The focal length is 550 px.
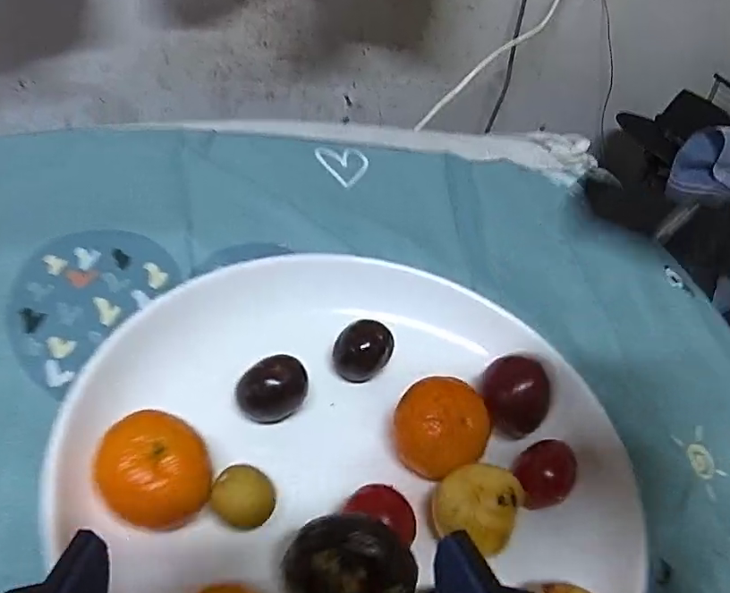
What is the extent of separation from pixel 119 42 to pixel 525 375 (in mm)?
803

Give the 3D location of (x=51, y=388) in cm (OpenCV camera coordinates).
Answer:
(-14.5, 3.9, 22.3)

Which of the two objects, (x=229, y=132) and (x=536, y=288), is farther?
(x=229, y=132)

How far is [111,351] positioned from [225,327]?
0.195 feet

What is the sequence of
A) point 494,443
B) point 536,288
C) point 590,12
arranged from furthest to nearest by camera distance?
point 590,12
point 536,288
point 494,443

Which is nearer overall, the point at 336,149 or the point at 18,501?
the point at 18,501

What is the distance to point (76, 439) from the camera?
7.16 inches

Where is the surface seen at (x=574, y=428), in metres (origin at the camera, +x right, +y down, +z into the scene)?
(0.107, 0.062, 0.257)

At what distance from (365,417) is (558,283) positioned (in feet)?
0.62

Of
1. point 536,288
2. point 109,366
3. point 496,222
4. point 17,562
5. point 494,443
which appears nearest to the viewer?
point 17,562

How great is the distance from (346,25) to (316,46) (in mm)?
64

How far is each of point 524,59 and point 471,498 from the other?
3.268 ft

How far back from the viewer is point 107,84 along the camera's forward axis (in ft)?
2.57

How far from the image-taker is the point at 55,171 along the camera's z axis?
1.120 feet

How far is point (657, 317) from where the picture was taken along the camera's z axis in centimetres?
37.2

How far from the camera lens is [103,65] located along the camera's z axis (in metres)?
0.76

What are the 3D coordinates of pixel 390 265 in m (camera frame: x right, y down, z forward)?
(0.014, -0.017, 0.295)

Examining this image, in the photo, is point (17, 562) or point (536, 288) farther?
point (536, 288)

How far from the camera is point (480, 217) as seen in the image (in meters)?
0.41

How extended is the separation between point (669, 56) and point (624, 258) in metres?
0.97

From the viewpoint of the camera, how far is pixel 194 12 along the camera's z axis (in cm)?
75.7

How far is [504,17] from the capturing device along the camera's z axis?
91.5 centimetres

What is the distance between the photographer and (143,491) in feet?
0.56
